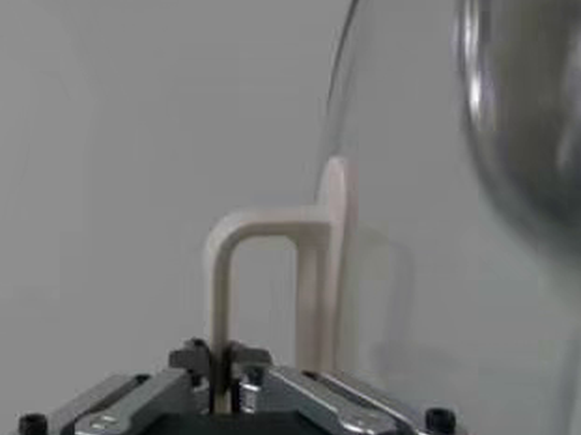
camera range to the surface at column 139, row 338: 58.7 cm.
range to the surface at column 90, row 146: 55.0 cm.
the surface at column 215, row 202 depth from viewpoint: 57.1 cm.
